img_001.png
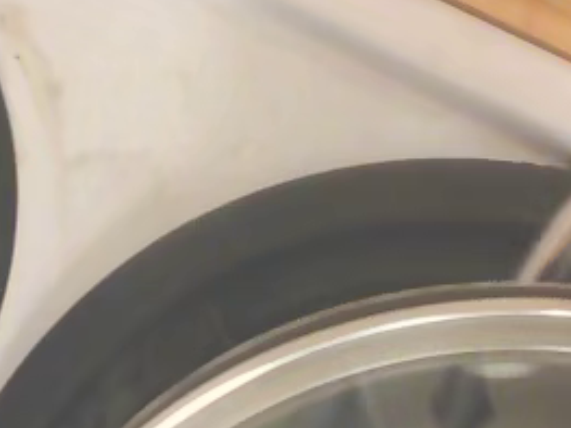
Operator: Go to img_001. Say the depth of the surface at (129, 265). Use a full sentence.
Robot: From the lens, the surface at (129, 265) is about 311mm away.
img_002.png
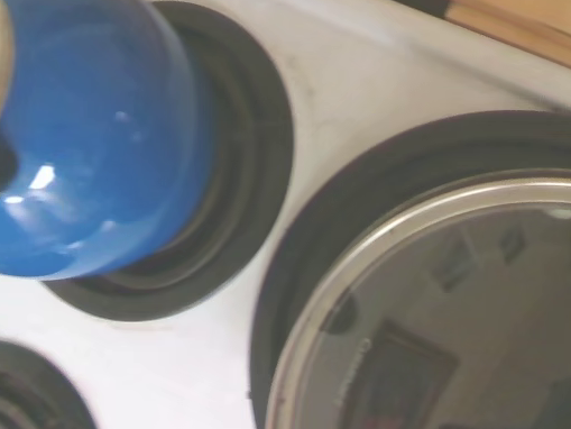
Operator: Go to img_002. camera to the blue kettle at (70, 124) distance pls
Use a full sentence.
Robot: From where the picture was taken, the blue kettle at (70, 124) is about 278mm away.
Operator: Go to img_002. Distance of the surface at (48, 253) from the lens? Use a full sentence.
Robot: The surface at (48, 253) is at a depth of 301mm.
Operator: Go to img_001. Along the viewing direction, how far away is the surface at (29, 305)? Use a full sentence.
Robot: The surface at (29, 305) is at a depth of 327mm.
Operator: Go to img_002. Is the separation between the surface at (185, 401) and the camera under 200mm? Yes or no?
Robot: no
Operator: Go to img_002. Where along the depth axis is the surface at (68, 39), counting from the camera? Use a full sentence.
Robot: From the lens, the surface at (68, 39) is about 278mm away.
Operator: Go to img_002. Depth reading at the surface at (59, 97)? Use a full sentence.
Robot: From where the picture was taken, the surface at (59, 97) is about 275mm away.
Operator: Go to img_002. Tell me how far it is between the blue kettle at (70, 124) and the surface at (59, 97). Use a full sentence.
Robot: The distance from the blue kettle at (70, 124) to the surface at (59, 97) is 12mm.
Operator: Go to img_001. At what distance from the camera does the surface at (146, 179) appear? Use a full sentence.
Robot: The distance from the camera to the surface at (146, 179) comes out to 332mm.
